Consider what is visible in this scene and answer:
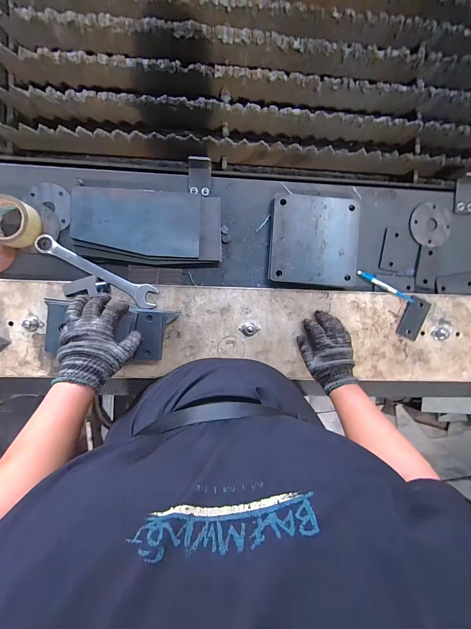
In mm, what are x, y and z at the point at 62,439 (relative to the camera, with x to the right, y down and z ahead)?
(-251, 181, 404)

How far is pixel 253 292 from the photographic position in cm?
63.8

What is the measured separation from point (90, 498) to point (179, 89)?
87.9 centimetres

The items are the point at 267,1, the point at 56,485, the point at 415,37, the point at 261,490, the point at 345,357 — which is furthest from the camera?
the point at 415,37

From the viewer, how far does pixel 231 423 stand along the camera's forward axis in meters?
0.293

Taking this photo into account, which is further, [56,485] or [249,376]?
[249,376]

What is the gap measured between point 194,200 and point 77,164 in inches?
14.44

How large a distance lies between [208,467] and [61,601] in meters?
0.113

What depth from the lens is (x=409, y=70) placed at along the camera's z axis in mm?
731

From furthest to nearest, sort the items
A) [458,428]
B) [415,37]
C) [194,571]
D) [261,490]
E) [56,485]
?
[458,428] > [415,37] > [56,485] > [261,490] > [194,571]

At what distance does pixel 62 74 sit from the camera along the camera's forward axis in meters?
0.668

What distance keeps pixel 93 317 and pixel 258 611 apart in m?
0.457

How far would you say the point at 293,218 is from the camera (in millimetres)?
632

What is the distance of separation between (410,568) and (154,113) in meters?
0.880

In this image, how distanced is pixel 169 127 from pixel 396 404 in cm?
165.7

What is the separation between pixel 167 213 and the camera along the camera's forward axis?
0.590 m

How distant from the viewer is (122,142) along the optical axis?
65.1 centimetres

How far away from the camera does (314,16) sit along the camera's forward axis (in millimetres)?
674

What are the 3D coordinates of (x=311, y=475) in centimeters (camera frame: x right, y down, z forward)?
(6.1, 13.1, 22.7)

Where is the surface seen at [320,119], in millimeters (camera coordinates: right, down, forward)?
(207, -471, 675)

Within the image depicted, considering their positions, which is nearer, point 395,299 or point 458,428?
point 395,299

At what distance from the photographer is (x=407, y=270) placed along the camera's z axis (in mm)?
688

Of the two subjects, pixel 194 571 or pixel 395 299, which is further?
pixel 395 299
